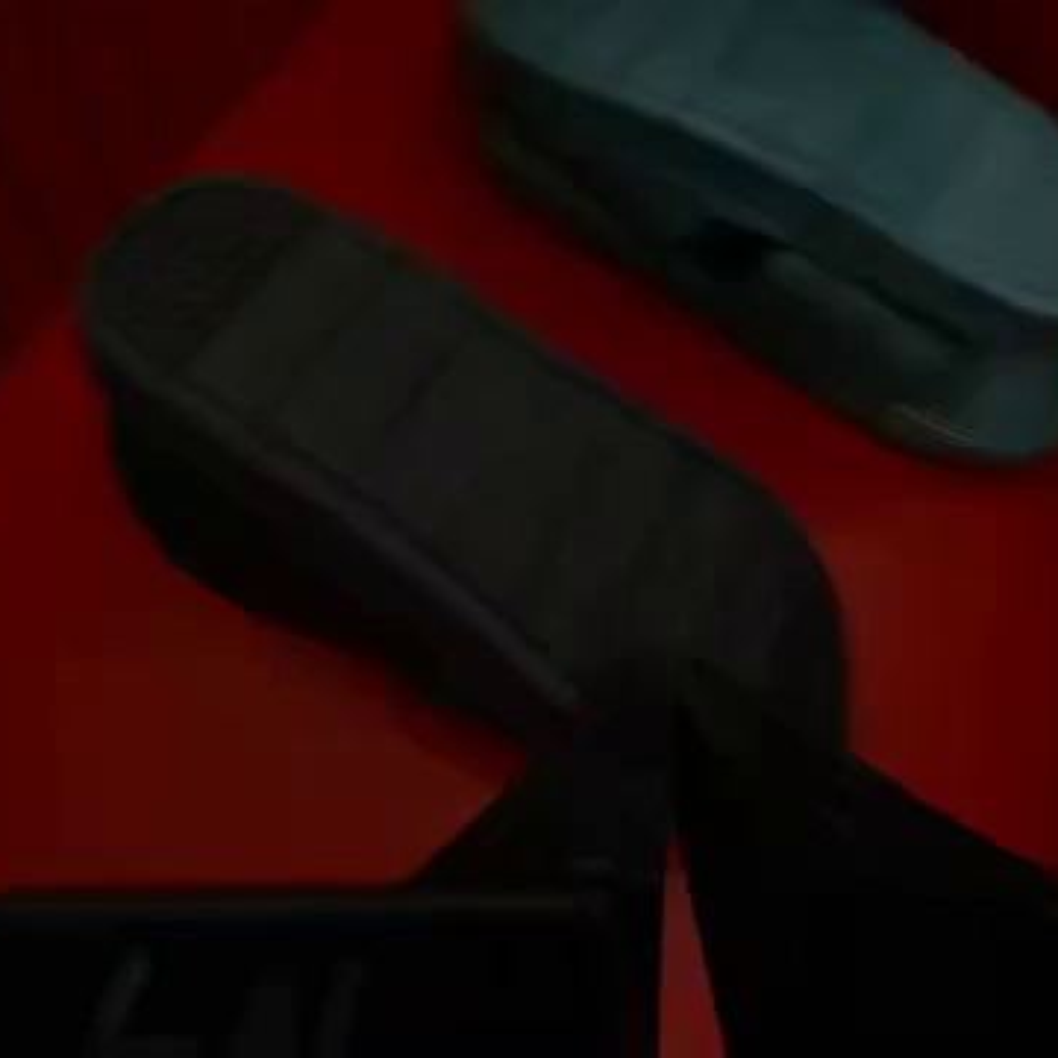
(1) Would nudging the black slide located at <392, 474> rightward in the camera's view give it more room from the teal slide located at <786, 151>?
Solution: no
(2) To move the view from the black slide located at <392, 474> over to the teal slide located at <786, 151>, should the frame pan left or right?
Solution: right
